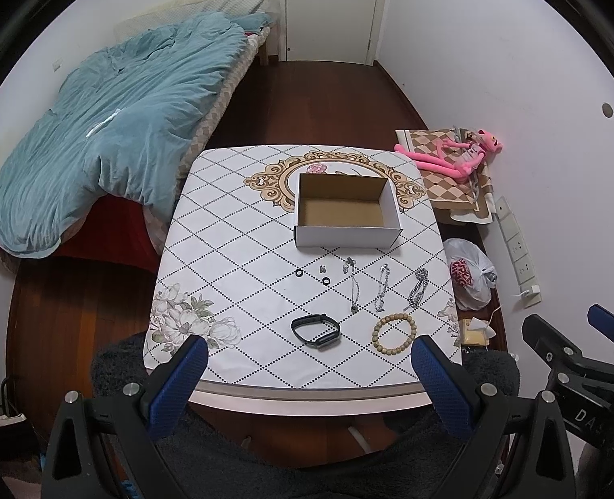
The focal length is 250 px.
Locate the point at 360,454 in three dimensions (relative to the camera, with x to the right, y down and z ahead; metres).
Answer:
(0.181, 0.683, 0.607)

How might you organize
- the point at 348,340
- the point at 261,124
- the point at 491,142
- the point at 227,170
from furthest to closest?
the point at 261,124, the point at 491,142, the point at 227,170, the point at 348,340

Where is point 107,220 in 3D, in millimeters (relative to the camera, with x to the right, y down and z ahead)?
(-535, -89, 504)

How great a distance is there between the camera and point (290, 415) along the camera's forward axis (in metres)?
0.314

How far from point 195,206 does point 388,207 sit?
399 millimetres

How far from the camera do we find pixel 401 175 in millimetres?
556

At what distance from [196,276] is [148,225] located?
0.798ft

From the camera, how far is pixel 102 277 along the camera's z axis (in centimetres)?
86.7

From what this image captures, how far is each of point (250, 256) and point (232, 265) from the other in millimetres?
37

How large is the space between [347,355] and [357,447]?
56.3 centimetres

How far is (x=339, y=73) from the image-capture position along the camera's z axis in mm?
1809

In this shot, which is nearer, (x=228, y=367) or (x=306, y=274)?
(x=228, y=367)

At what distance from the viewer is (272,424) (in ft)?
2.160

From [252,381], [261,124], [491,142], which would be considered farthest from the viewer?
[261,124]

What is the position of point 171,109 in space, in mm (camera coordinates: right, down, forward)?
(-335, -357, 479)

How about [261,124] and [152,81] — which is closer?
[152,81]

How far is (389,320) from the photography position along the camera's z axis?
1.278 feet

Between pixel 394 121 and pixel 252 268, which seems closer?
pixel 252 268

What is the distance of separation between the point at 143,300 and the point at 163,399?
1002 mm

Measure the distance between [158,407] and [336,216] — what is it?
457mm

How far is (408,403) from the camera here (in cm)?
32.4

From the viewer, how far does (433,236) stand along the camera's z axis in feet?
1.564

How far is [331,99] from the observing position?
60.17 inches
